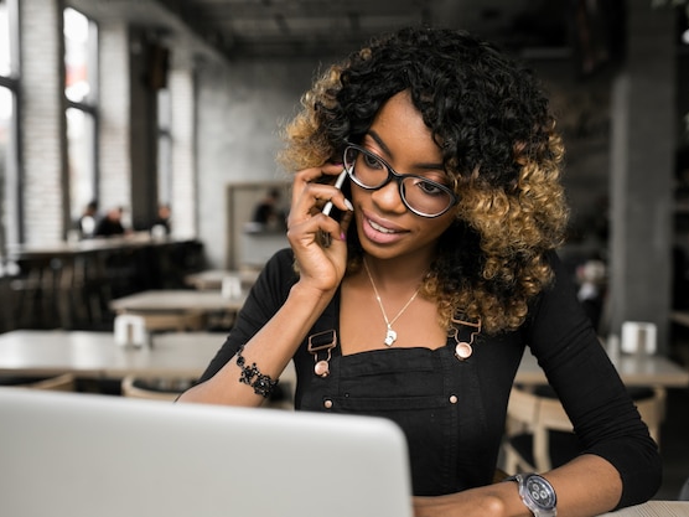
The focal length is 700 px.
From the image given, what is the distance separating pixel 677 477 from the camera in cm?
361

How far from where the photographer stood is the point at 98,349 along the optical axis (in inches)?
120

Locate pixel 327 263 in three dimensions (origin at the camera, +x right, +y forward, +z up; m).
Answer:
(-0.03, 1.17, -0.01)

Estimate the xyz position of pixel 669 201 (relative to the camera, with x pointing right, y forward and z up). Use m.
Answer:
(2.47, 5.34, 0.43)

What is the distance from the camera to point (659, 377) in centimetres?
262

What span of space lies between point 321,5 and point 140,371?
28.0ft

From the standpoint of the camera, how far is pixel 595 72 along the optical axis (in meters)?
5.69

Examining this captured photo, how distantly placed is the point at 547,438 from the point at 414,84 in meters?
1.82

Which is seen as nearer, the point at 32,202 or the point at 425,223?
the point at 425,223

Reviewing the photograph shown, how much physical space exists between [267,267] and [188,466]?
0.85 meters

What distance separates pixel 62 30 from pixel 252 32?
13.5 feet

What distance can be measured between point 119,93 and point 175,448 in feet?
34.6

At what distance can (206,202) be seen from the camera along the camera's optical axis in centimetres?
1355

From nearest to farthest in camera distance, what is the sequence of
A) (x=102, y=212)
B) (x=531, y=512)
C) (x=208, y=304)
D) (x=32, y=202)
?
(x=531, y=512) → (x=208, y=304) → (x=32, y=202) → (x=102, y=212)

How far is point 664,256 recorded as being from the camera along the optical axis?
5.35 metres

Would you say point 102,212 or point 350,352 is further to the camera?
point 102,212

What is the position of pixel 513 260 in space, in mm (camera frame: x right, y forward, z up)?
(305, 1263, -4)

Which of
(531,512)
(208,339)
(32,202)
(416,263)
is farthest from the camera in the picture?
(32,202)

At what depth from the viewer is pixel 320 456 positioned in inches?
21.1

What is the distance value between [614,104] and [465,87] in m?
4.94

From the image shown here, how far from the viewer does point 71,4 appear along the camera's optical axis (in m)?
9.07

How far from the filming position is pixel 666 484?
350cm
